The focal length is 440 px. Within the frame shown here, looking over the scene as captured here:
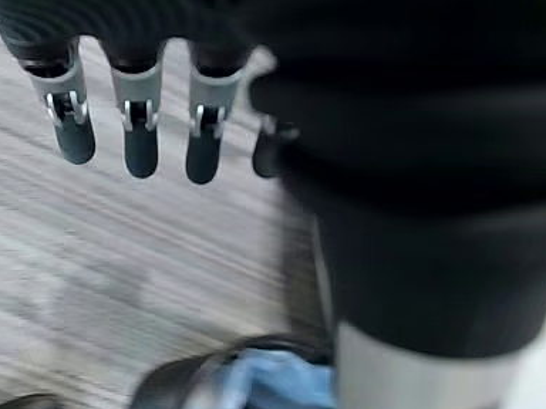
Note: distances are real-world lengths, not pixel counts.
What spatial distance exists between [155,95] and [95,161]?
44.1 cm

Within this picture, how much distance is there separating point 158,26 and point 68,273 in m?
0.502

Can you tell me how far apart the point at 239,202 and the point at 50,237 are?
0.860ft

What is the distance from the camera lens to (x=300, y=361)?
424 mm

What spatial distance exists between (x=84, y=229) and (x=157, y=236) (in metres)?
0.094

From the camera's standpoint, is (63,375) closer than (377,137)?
No

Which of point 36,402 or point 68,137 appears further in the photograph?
point 36,402

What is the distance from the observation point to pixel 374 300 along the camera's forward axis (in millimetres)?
64

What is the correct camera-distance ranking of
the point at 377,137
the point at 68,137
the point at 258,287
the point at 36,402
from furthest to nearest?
1. the point at 258,287
2. the point at 36,402
3. the point at 68,137
4. the point at 377,137

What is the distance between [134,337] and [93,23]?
1.670 feet

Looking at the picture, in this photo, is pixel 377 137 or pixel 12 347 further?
pixel 12 347

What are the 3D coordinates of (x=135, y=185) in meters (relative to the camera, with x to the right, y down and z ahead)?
(-0.185, -0.026, 0.583)

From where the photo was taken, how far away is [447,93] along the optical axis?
0.167 feet

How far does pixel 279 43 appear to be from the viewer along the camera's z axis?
0.213 ft

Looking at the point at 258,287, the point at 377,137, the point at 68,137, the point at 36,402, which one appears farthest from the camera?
the point at 258,287

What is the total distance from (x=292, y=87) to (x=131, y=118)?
0.126m

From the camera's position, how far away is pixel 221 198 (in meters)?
0.634

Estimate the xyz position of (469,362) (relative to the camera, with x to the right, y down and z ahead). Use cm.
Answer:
(2.7, 2.2, 6.4)

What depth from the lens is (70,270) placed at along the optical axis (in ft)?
1.708

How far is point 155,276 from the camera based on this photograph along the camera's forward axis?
56.5cm

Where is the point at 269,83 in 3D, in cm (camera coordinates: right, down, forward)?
(-0.1, -1.9, 7.1)

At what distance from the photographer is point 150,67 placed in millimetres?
150

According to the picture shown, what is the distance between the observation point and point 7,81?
0.546m
